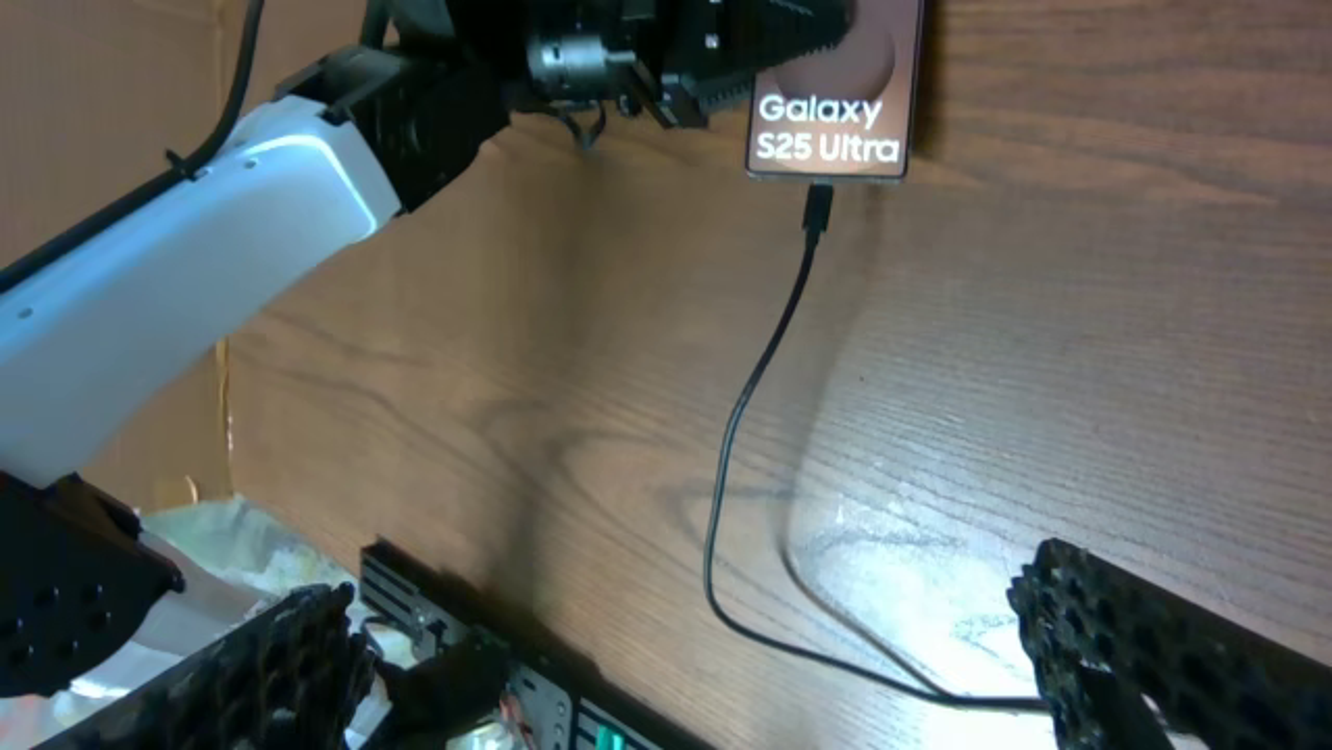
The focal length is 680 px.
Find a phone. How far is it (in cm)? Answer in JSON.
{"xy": [829, 107], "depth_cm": 31.5}
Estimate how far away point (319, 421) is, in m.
0.732
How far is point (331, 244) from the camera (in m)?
0.295
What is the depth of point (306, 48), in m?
0.669
